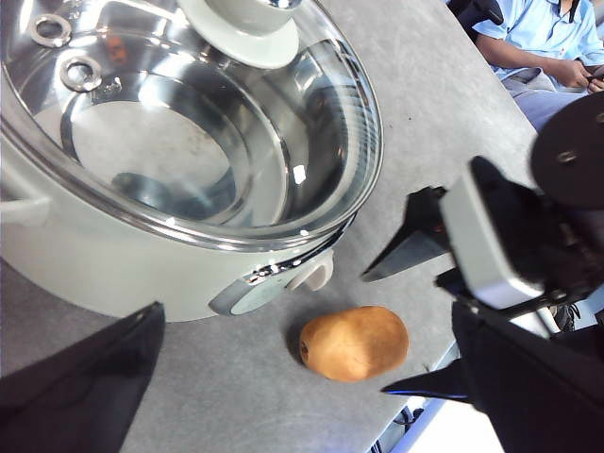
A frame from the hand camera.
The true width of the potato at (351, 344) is 5.3 cm.
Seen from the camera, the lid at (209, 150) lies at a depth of 37.2 cm.
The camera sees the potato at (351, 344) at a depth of 33.0 cm.
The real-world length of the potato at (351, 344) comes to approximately 9.2 cm.
